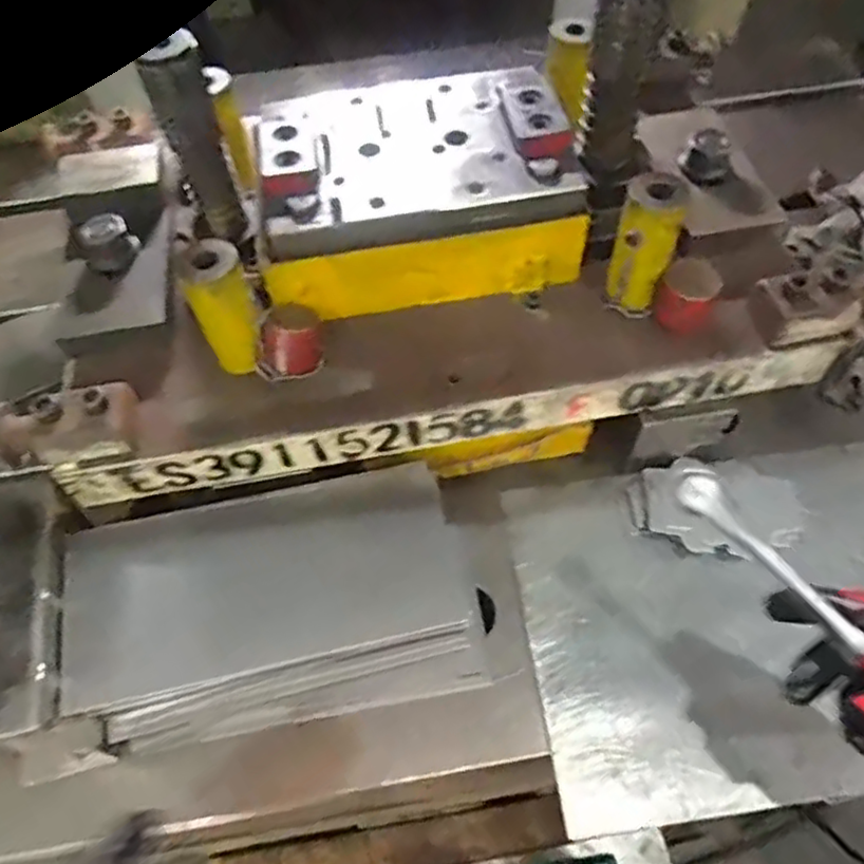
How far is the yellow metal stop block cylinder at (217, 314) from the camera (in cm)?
48.1
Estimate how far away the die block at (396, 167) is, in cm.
54.6
